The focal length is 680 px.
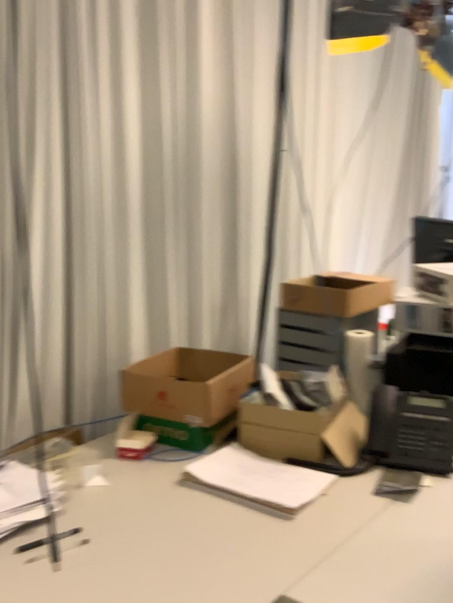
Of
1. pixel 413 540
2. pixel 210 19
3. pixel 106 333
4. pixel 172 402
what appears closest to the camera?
pixel 413 540

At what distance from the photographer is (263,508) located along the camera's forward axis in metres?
1.50

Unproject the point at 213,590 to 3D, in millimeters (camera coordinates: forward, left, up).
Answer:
(1214, 24, -514)

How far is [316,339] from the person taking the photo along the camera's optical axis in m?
2.38

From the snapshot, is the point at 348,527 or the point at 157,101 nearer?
the point at 348,527

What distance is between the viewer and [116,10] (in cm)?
201

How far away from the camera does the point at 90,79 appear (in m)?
1.97

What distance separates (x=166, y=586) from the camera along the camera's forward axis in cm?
122

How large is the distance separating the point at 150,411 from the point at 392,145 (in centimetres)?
265

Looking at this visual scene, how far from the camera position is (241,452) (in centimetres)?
178

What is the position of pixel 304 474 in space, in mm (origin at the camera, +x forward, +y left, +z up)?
(1661, -189, -421)

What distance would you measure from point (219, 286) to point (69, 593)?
1504mm

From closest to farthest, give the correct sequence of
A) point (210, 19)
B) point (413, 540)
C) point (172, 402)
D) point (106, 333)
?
point (413, 540) < point (172, 402) < point (106, 333) < point (210, 19)

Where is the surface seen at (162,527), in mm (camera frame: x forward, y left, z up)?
(1421, 133, -473)

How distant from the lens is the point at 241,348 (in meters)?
2.76

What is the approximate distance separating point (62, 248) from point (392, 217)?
2573 millimetres

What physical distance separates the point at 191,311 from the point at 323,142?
4.12ft

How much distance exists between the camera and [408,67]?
12.6 ft

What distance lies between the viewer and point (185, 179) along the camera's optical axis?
7.81 ft

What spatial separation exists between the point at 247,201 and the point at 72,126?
91cm

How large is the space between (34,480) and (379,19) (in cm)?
160

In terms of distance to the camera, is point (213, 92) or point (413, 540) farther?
point (213, 92)
